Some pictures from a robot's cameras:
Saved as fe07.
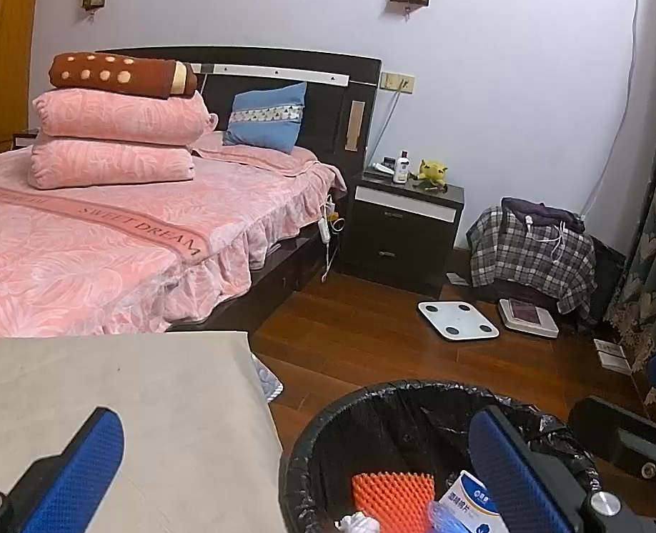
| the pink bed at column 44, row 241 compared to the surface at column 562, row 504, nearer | the surface at column 562, row 504 |
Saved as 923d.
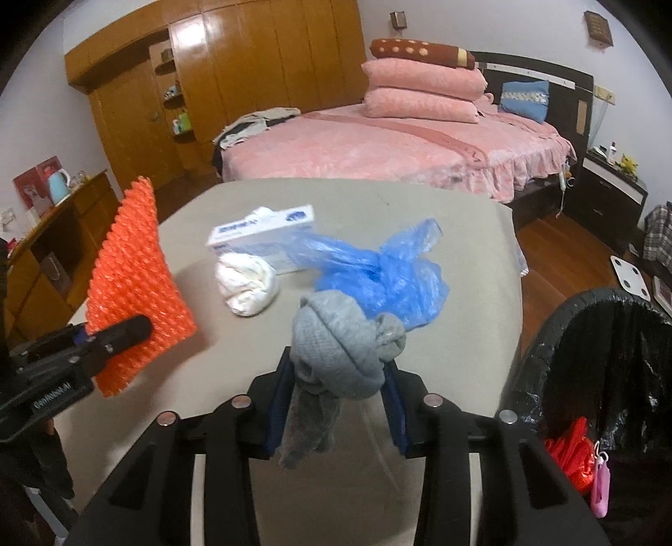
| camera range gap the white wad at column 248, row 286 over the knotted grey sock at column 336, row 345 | 4.6 inches |
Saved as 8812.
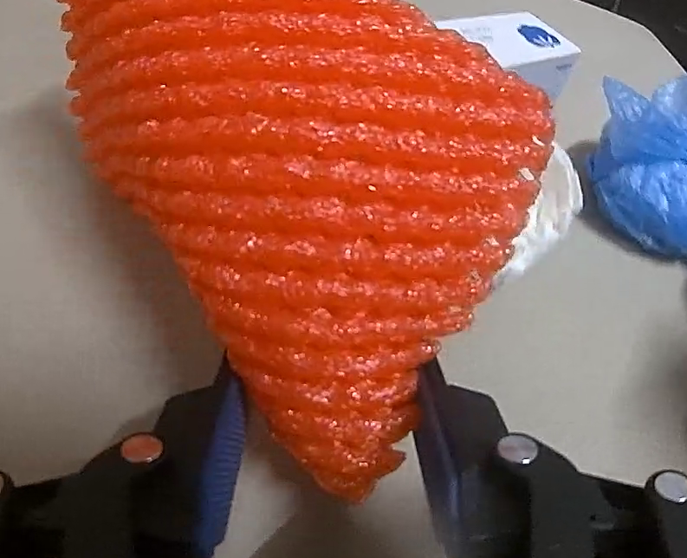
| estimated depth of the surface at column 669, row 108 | 8.4 inches |
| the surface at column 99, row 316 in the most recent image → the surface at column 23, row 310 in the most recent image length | 1.0 inches |
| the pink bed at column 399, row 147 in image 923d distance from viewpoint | 27.2 inches |
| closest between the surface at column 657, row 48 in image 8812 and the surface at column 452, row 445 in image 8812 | the surface at column 452, row 445 in image 8812 |
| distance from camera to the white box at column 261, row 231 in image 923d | 8.4 inches |
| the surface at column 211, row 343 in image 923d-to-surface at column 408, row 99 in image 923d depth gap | 30.9 inches |
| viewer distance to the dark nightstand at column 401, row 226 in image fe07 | 76.0 inches |
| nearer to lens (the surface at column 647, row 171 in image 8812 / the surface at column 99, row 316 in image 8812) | the surface at column 99, row 316 in image 8812 |
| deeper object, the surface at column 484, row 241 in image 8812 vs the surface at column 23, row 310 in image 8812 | the surface at column 23, row 310 in image 8812 |
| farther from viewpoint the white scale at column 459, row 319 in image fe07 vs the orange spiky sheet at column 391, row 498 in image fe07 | the white scale |
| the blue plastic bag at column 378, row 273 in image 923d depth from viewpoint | 7.3 inches |
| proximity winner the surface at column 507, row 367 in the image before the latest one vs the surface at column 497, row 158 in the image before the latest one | the surface at column 507, row 367 in the image before the latest one |
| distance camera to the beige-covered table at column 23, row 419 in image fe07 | 14.5 inches |
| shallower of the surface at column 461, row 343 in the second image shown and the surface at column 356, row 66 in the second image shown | the surface at column 461, row 343 in the second image shown |
